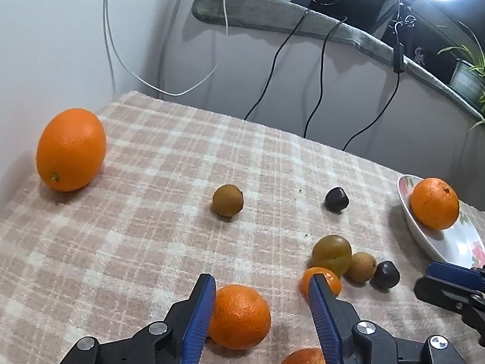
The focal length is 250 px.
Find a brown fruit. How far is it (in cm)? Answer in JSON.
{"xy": [227, 200], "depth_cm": 19.2}
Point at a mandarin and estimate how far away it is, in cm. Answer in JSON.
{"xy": [240, 321], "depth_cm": 11.6}
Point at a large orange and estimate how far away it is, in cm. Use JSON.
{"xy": [71, 150], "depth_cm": 14.2}
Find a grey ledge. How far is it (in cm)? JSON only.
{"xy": [280, 16], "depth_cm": 35.4}
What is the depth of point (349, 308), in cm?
9.0
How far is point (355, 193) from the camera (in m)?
0.29
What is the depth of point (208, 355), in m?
0.12
